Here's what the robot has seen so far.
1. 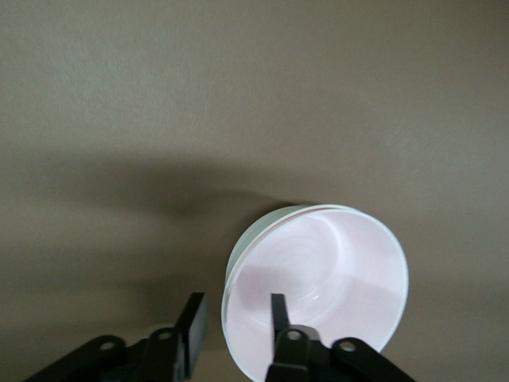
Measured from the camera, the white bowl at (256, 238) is 7 inches away.
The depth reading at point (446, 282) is 11 inches.
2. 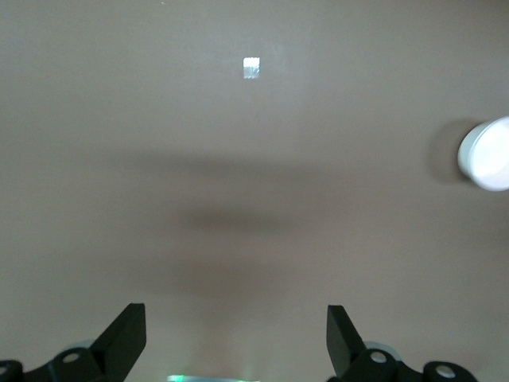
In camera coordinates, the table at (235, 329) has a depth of 25 inches.
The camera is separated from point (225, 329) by 25 inches.
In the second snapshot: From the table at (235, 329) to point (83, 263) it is 13 inches.
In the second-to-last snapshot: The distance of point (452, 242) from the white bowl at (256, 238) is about 8 inches.
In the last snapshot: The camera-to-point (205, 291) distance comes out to 24 inches.
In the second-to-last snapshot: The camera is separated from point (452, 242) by 11 inches.
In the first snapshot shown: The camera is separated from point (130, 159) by 7 inches.
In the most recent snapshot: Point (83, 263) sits 23 inches from the camera.
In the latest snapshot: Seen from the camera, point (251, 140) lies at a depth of 21 inches.
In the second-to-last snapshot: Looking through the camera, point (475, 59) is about 9 inches away.
